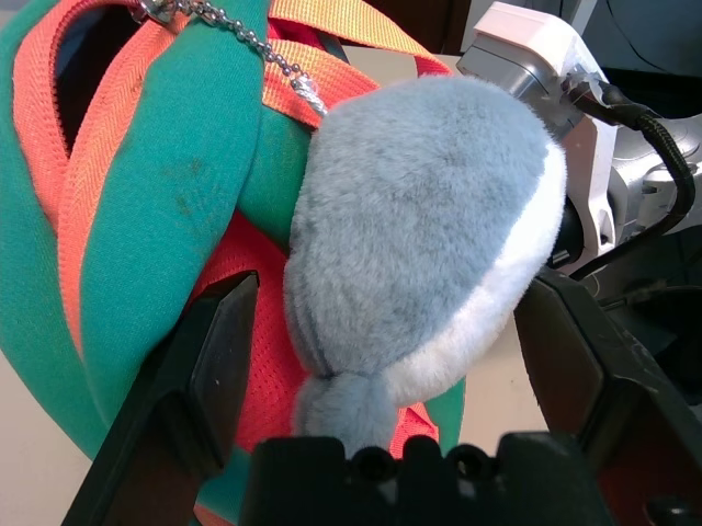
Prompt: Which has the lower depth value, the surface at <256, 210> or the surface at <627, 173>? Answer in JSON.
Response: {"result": "surface at <256, 210>"}

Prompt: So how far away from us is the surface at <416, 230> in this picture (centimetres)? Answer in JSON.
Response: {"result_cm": 8.7}

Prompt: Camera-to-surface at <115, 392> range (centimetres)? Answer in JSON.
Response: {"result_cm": 8.5}

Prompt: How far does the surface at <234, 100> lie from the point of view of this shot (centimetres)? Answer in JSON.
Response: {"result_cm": 9.5}

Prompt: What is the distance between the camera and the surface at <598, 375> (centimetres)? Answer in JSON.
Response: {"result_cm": 7.4}

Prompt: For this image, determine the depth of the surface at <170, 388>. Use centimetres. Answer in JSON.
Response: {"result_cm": 7.5}

